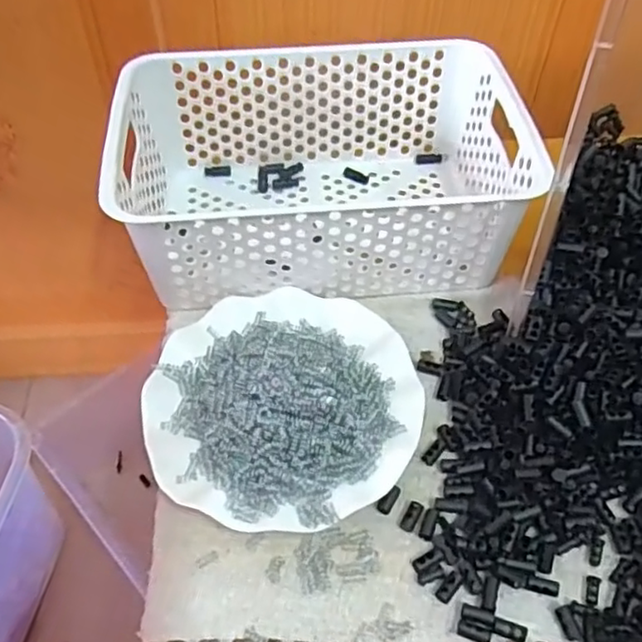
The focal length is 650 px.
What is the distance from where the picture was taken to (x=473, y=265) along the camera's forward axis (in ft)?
1.638

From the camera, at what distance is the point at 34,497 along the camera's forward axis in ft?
2.752

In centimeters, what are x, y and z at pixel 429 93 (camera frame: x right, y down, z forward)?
(9.7, -20.5, 58.7)

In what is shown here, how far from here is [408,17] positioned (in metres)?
0.628

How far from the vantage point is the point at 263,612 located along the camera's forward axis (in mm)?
378

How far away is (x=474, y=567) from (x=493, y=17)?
1.669ft

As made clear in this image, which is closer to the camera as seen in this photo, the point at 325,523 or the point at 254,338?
the point at 325,523

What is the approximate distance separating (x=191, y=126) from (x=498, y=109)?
0.266m

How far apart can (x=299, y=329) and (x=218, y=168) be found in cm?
21.4

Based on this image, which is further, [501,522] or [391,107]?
[391,107]

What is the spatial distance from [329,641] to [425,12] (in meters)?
0.549

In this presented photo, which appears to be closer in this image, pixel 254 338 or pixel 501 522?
pixel 501 522

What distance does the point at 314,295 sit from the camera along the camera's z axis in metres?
0.503

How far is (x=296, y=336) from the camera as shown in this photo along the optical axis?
18.69 inches

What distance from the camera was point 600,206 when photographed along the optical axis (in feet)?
1.527

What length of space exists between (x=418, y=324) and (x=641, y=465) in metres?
0.181

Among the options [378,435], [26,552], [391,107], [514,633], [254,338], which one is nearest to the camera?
[514,633]

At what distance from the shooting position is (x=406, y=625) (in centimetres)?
37.4

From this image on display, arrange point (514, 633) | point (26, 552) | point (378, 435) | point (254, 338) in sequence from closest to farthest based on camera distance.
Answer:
point (514, 633)
point (378, 435)
point (254, 338)
point (26, 552)

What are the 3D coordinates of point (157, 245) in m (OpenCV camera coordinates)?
(-0.114, -0.053, 0.453)

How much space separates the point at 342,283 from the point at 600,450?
21.6cm

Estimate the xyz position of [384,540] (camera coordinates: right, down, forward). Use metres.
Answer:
(0.039, 0.136, 0.405)

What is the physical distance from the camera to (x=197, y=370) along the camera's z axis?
0.461 meters
